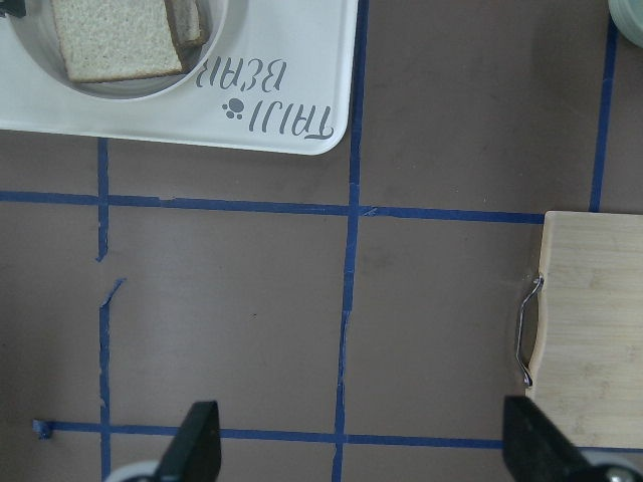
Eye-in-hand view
**If I'm looking through this camera, how far away is the cutting board @ (592,320) in millimeters? Return JSON.**
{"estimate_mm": 457}

**Camera-to-tray @ (301,99) range in millimeters? Return JSON.**
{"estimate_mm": 441}

**What's the range from the camera to pixel (350,189) in millimeters? Return JSON.**
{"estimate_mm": 454}

